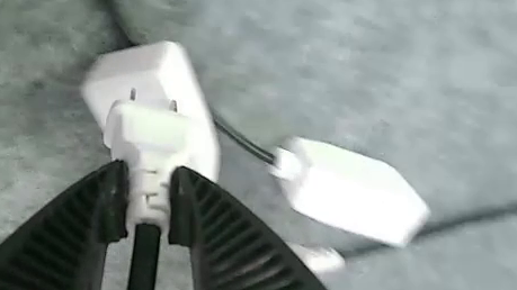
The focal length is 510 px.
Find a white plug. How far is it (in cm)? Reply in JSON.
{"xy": [355, 193], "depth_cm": 18.8}
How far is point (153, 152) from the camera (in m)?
0.129
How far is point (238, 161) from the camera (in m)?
0.204
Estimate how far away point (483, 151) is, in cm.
23.2
